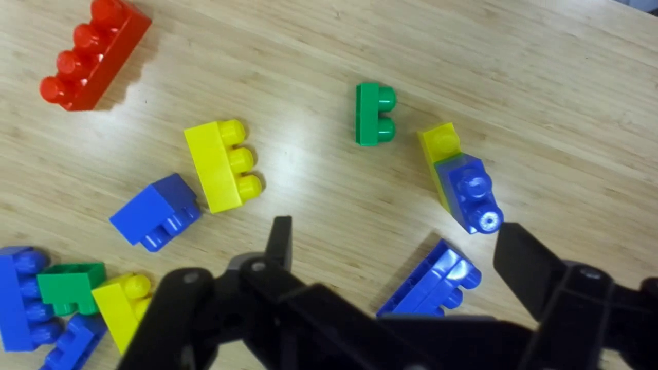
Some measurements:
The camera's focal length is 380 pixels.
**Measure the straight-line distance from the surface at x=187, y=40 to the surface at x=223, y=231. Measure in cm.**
22.3

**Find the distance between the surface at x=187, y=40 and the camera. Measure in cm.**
41.3

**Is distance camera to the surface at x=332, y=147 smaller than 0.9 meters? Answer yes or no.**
yes

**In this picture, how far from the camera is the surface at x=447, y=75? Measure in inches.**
16.0

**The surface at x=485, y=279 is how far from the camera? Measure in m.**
0.457

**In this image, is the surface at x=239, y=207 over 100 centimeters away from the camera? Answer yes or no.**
no

